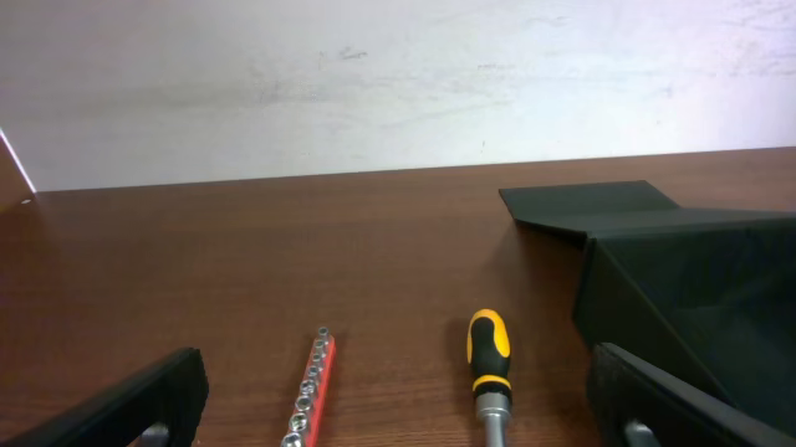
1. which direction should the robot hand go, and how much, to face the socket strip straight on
I'd say 5.7 cm to the left and 14.4 cm down.
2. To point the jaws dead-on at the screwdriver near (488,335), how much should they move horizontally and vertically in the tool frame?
In the tool frame, pointing the fingers straight at the screwdriver near (488,335) calls for a shift of 6.4 cm to the right and 12.6 cm down.
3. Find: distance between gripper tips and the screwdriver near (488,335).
Estimated at 20.9 cm.
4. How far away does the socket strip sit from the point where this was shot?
25.3 cm or so.
